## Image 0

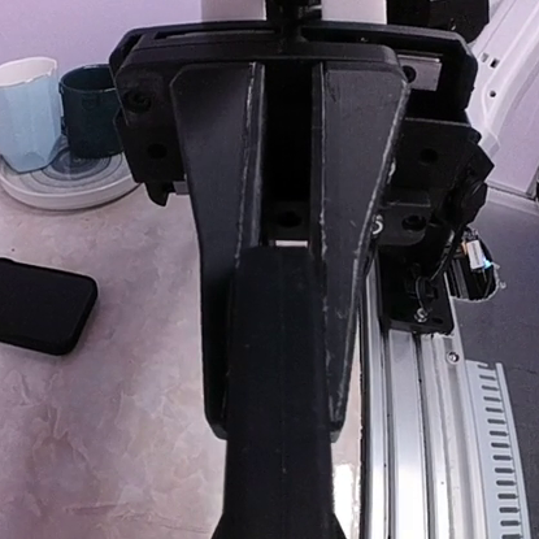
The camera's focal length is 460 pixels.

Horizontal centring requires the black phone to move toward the right.
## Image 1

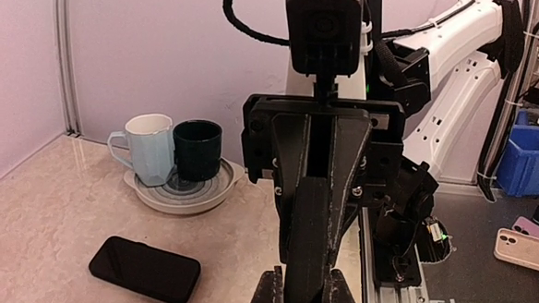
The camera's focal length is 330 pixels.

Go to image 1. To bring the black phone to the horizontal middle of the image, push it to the right.
